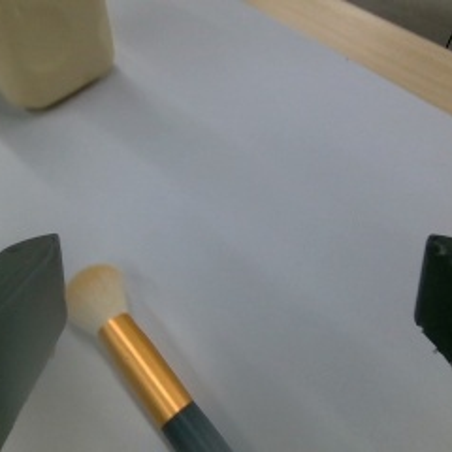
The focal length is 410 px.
**Question:** Turning the camera which way, right or left, would succeed in moving the gold ferrule toward the centre of the frame?
[a] left
[b] right
**Answer:** a

**Question:** Would the centre of the photo get closer to the gold ferrule if the gold ferrule were nudged slightly rightward?
[a] yes
[b] no
**Answer:** a

